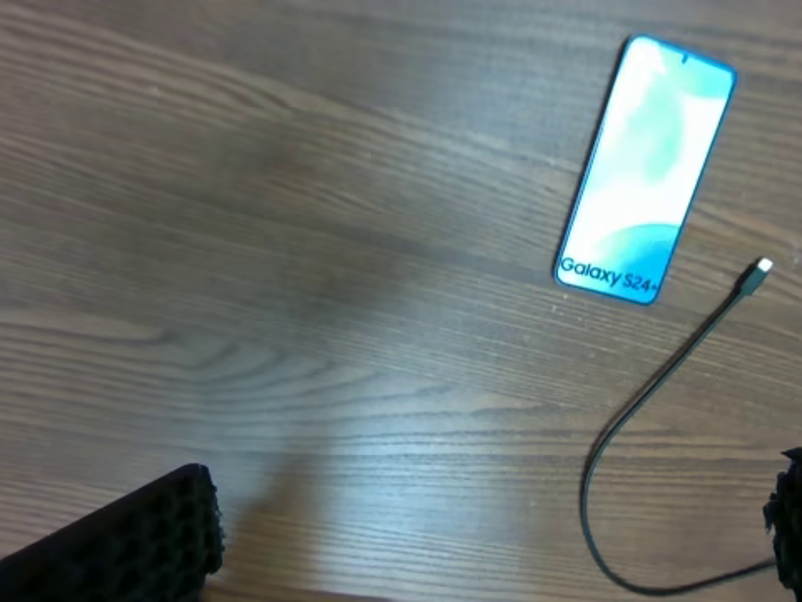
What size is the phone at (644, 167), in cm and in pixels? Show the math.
Physical span ≈ 15.6 cm
Edges: (603, 293), (684, 51)
Span in the image = √((684 - 603)² + (293 - 51)²) = 255 px
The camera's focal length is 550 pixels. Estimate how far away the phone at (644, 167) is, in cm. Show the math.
Distance from the camera = focal length · physical span / span in the image = 550 · 15.6 / 255 = 33.6 cm
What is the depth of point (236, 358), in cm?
34.7
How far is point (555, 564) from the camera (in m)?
0.430
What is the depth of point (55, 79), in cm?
29.0
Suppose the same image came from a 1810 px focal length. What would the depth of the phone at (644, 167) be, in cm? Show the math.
Distance from the camera = focal length · physical span / span in the image = 1810 · 15.6 / 255 = 110.7 cm
